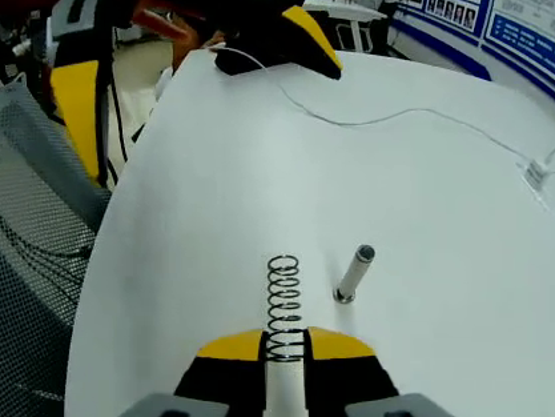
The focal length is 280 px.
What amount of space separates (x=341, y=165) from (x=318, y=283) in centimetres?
14.9

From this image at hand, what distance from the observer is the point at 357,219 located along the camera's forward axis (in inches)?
10.01

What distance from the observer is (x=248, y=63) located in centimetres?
48.5

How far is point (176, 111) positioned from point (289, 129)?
0.174 m

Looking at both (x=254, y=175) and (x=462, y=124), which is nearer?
(x=254, y=175)

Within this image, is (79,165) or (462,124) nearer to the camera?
(79,165)

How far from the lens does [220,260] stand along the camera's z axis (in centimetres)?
21.8

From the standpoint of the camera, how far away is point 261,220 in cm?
24.8

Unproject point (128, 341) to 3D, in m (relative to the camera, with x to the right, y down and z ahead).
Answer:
(-0.107, 0.096, 0.164)

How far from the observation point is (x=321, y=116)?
0.381 metres

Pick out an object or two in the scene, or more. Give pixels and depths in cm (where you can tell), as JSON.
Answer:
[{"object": "pin", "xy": [354, 272], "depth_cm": 16.9}, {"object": "spring", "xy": [285, 293]}]

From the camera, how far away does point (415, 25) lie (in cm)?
280.9

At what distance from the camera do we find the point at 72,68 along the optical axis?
0.080 metres

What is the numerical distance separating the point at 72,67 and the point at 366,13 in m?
2.202

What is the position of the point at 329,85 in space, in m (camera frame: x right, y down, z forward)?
(0.093, -0.220, 0.467)

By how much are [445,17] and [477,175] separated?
10.666 feet

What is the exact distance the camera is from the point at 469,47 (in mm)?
2005

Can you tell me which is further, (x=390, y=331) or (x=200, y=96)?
(x=200, y=96)
